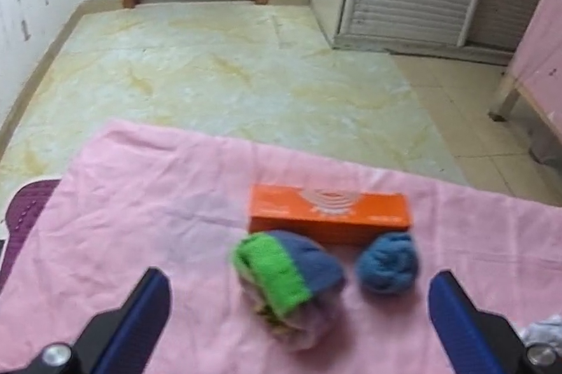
(1) Give an estimate of the overall length of the orange box. (in inches) Answer in a sentence.
Solution: The overall length of the orange box works out to 3.6 in.
(2) What's the actual width across the orange box, in inches? Answer in a sentence.
Solution: For the orange box, the width is 1.2 in.
(3) How far into the scene is the orange box, counting from the camera, in inches? Answer in a sentence.
Solution: Looking through the camera, the orange box is about 8.5 in away.
